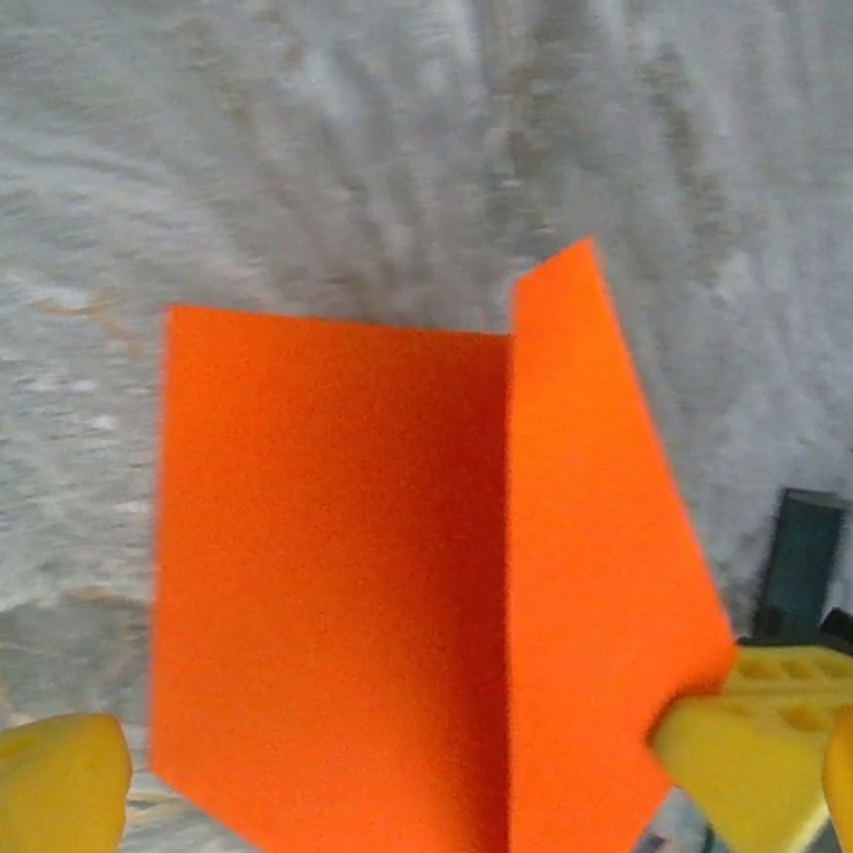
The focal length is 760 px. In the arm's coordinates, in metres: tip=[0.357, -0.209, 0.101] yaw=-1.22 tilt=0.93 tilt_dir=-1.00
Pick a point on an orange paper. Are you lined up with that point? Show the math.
Orange paper: pixel (437, 611)
Going straight down, the gripper lands at: (108, 574)
Gap right in the image ≈ 0.045 m
Gap up in the image ≈ -0.011 m
Image right, in the arm's axes = (cos(yaw), sin(yaw)) = (cos(-1.22), sin(-1.22)) = (0.344, -0.939)
Image up, in the arm's axes = (-sin(yaw), cos(yaw)) = (0.939, 0.344)
Move = gap right × image right + gap up × image up = 0.045 × (0.344, -0.939) + (-0.011) × (0.939, 0.344) = (0.005, -0.046) m
Goal = tip + move = (0.357, -0.209) + (0.005, -0.046) = (0.362, -0.255) m
Distance to move = √(0.005² + (-0.046)²) = 0.046 m
Lined up (within 0.02 m)? 0.046 ≥ 0.02, so no
